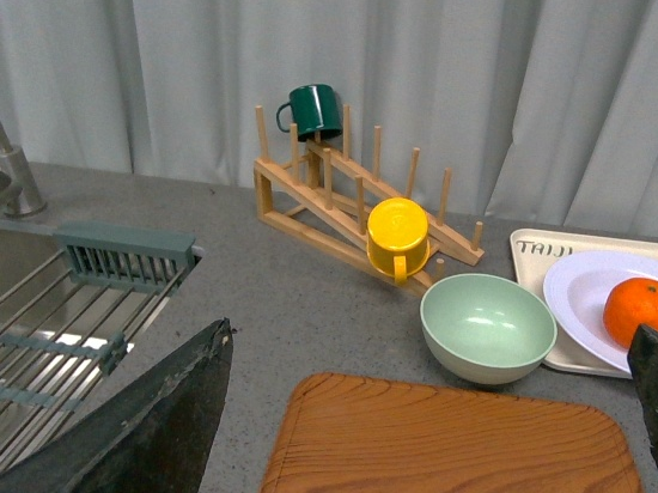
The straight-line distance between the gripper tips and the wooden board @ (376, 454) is 33 centimeters.
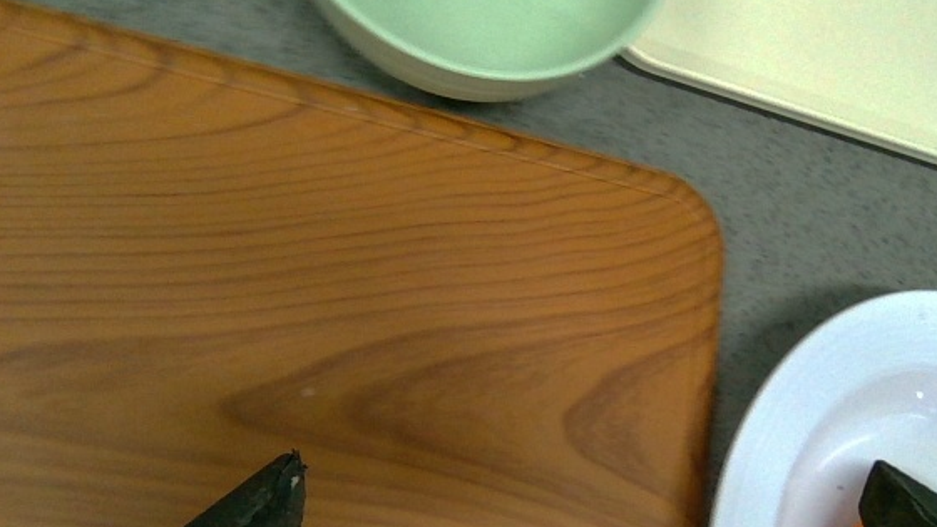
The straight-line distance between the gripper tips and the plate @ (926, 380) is 24 centimeters.
